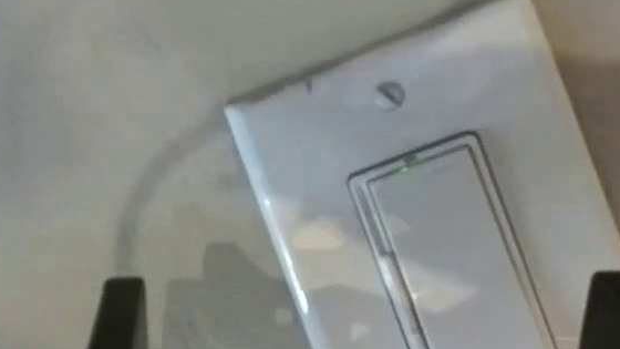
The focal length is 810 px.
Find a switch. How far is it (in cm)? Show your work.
Location: (464, 273)
Endpoints: (393, 300), (520, 255)
Apparent size = sqrt((520 - 393)**2 + (300 - 255)**2) = 135 px
Physical size ~ 3.2 cm
Distance = focal length * physical size / apparent size = 810 * 3.2 / 135 = 19.2 cm
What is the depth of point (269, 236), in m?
0.211
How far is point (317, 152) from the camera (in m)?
0.204
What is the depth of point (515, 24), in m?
0.194
